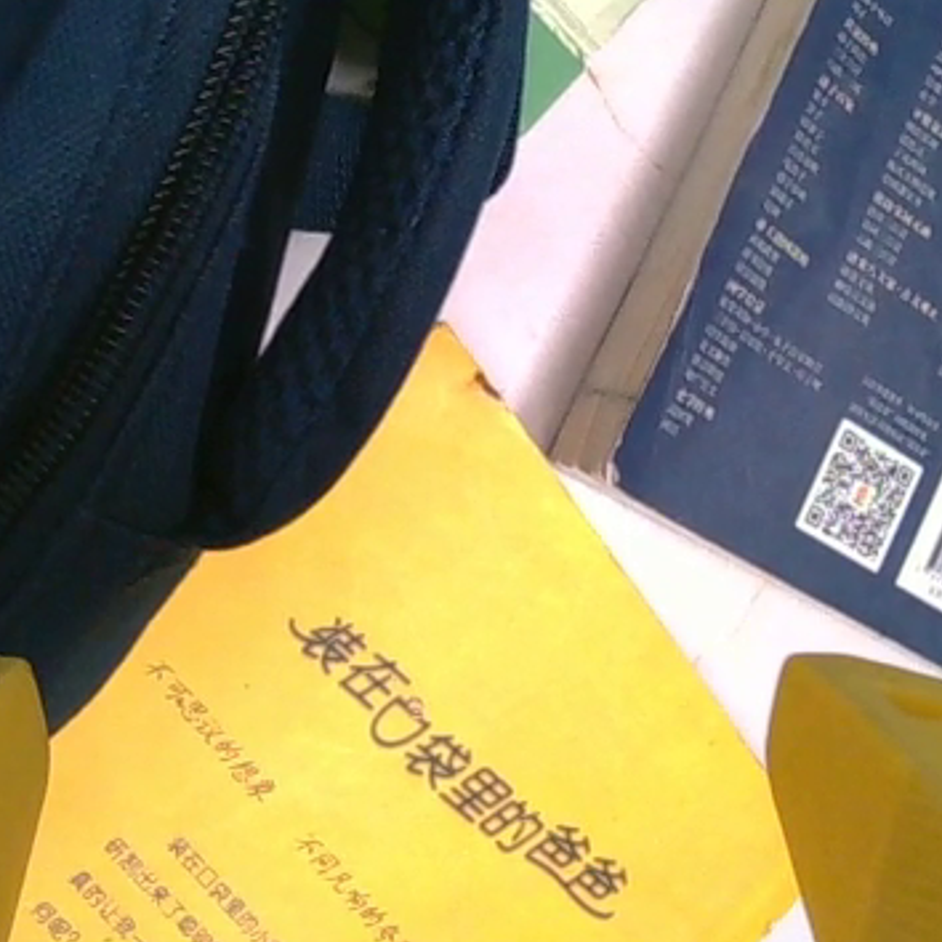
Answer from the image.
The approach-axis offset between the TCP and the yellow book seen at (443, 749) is 6.3 centimeters.
